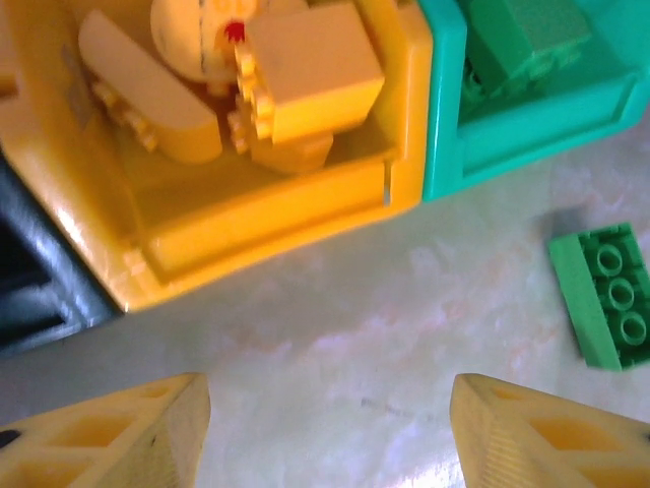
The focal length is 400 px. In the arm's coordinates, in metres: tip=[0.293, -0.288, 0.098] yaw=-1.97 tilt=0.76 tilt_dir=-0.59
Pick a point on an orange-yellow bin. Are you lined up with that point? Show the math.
Orange-yellow bin: pixel (305, 219)
Spot straight below the gripper: (296, 355)
Offset right in the picture ≈ -0.002 m
Offset up in the picture ≈ 0.050 m
Picture right, in the arm's axes = (cos(yaw), sin(yaw)) = (cos(-1.97), sin(-1.97)) = (-0.389, -0.921)
Picture up, in the arm's axes = (-sin(yaw), cos(yaw)) = (0.921, -0.389)
Move = offset right × picture right + offset up × picture up = -0.002 × (-0.389, -0.921) + 0.050 × (0.921, -0.389) = (0.047, -0.018) m
Goal = tip + move = (0.293, -0.288) + (0.047, -0.018) = (0.340, -0.306) m
Distance to move = √(0.047² + (-0.018)²) = 0.050 m
Lined up (within 0.02 m)? 0.050 ≥ 0.02, so no
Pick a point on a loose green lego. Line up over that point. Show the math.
Loose green lego: pixel (609, 300)
Spot straight below the gripper: (296, 355)
Offset right in the picture ≈ 0.140 m
Offset up in the picture ≈ 0.025 m
Picture right, in the arm's axes = (cos(yaw), sin(yaw)) = (cos(-1.97), sin(-1.97)) = (-0.389, -0.921)
Picture up, in the arm's axes = (-sin(yaw), cos(yaw)) = (0.921, -0.389)
Move = offset right × picture right + offset up × picture up = 0.140 × (-0.389, -0.921) + 0.025 × (0.921, -0.389) = (-0.031, -0.139) m
Goal = tip + move = (0.293, -0.288) + (-0.031, -0.139) = (0.262, -0.427) m
Distance to move = √((-0.031)² + (-0.139)²) = 0.142 m
Lined up to begin with (within 0.02 m)? 0.142 ≥ 0.02, so no
